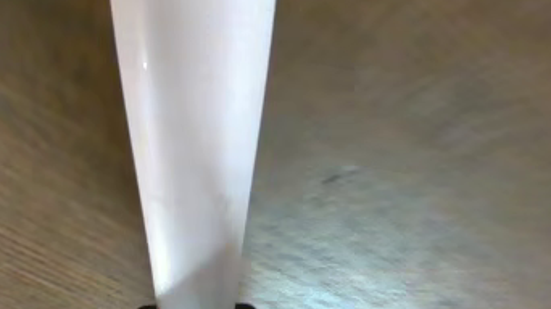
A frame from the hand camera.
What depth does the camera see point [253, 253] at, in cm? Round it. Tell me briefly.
The picture puts point [253, 253] at a depth of 11 centimetres.
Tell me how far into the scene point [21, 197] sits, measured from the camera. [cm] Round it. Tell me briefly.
The distance from the camera to point [21, 197] is 10 centimetres.
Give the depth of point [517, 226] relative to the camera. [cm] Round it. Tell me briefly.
The picture puts point [517, 226] at a depth of 12 centimetres.
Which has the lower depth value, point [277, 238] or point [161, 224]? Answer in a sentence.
Comparing how far point [277, 238] and point [161, 224] are from the camera, the nearer is point [161, 224].
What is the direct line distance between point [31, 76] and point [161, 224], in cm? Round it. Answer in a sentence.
The real-world distance between point [31, 76] and point [161, 224] is approximately 4 centimetres.
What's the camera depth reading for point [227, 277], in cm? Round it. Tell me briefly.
Point [227, 277] is at a depth of 10 centimetres.
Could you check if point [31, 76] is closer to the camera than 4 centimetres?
no
